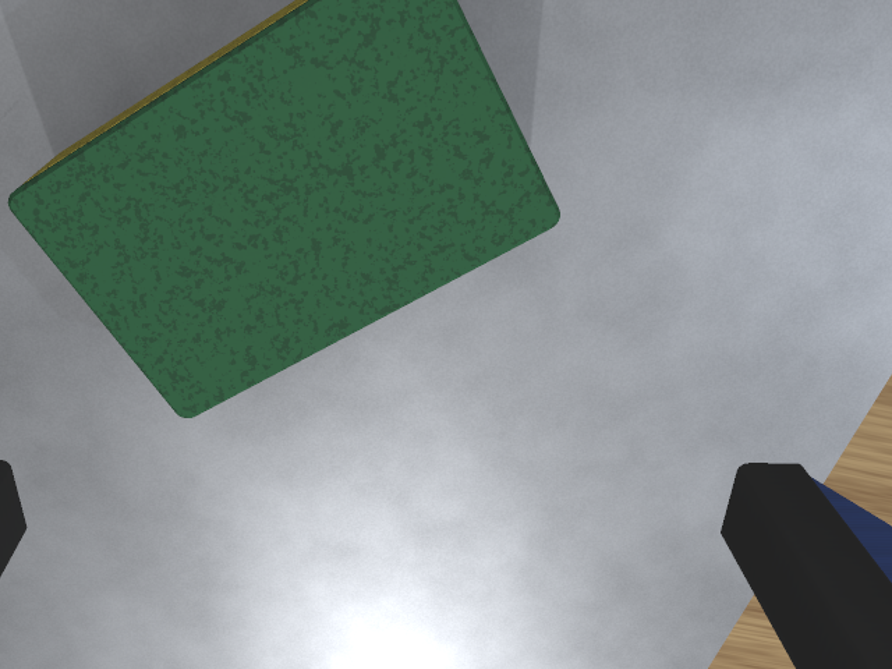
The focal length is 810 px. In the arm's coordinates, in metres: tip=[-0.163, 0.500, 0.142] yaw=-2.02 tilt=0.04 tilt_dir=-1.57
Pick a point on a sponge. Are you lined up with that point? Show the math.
Sponge: at (289, 193)
Where the gripper would land: (355, 222)
Error right in the picture ≈ -0.016 m
Error up in the picture ≈ 0.007 m
Picture right, in the arm's axes = (cos(yaw), sin(yaw)) = (cos(-2.02), sin(-2.02)) = (-0.434, -0.901)
Picture up, in the arm's axes = (-sin(yaw), cos(yaw)) = (0.901, -0.434)
Move = error right × picture right + error up × picture up = -0.016 × (-0.434, -0.901) + 0.007 × (0.901, -0.434) = (0.013, 0.011) m
New position = tip + move = (-0.163, 0.500) + (0.013, 0.011) = (-0.150, 0.511) m
Length of the move = √(0.013² + 0.011²) = 0.017 m
Lined up (within 0.02 m)? 0.017 < 0.02, so yes
